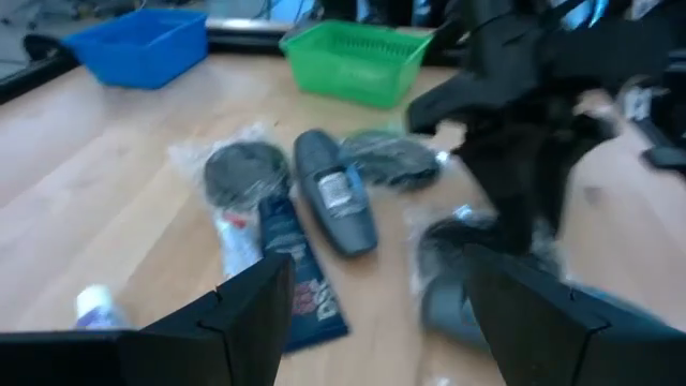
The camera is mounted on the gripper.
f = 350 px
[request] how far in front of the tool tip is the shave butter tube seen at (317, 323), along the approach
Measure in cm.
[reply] 6.7
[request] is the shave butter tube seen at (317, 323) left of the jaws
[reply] Yes
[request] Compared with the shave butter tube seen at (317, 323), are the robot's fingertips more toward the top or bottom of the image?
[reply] Top
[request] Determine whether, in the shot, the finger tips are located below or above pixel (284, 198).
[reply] Below
